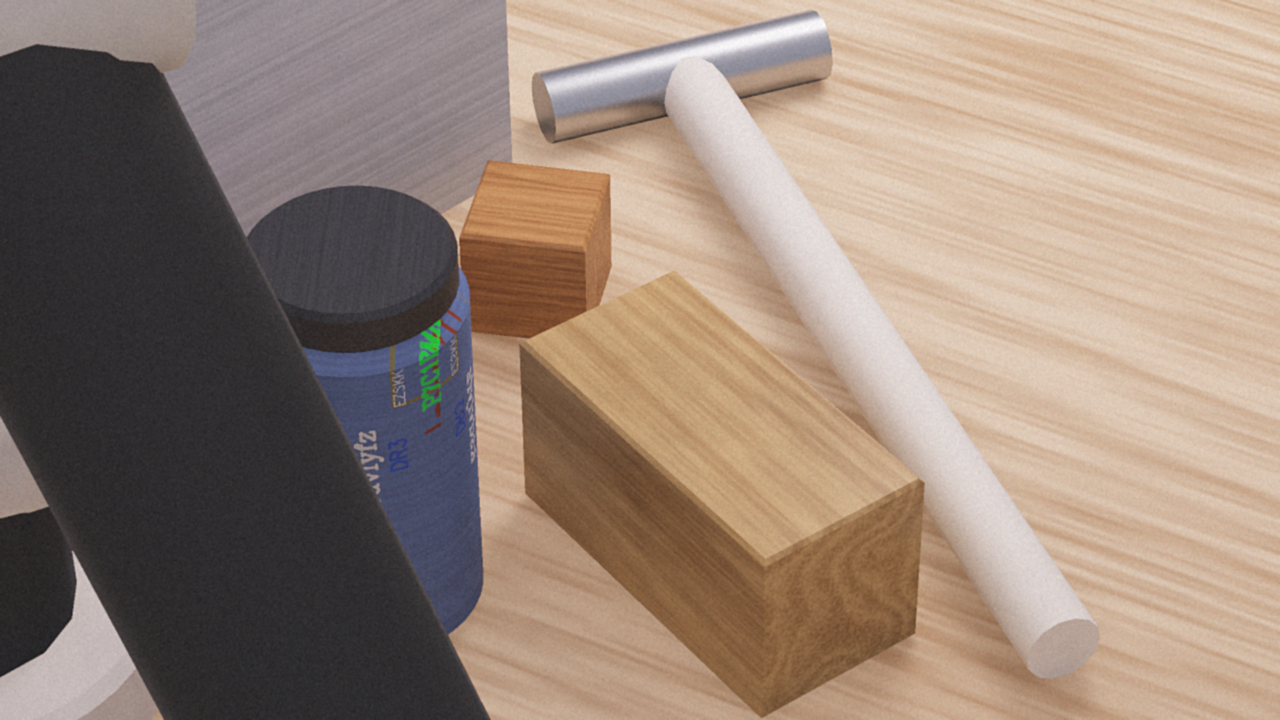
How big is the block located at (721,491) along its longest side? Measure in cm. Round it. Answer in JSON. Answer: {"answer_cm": 15}
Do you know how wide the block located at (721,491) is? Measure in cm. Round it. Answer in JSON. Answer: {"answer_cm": 9}
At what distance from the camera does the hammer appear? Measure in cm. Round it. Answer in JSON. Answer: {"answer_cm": 119}
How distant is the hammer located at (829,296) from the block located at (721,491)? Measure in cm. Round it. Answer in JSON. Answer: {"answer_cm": 15}
